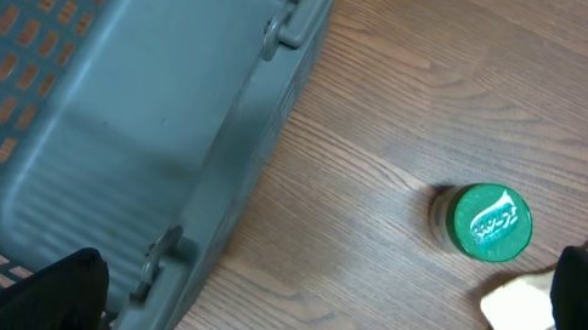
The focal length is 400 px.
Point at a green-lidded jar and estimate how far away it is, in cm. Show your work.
Position in the image: (479, 211)
Opposite edges: (481, 183), (481, 260)
Size in pixels = 260 - 183 = 77 px
True size ≈ 6.2 cm
Distance from the camera = focal length · true size / size in pixels = 400 · 6.2 / 77 = 32.2 cm
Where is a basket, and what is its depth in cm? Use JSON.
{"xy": [128, 26], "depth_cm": 44.2}
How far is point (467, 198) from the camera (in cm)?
32.8
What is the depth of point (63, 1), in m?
0.38
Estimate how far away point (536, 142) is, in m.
0.42
